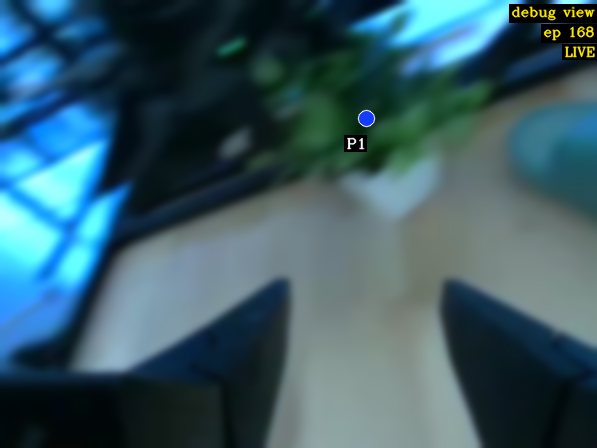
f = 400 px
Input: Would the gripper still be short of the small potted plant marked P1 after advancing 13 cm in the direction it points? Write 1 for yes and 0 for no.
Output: 1
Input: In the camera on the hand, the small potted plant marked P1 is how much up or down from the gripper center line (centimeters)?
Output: up: 3.1
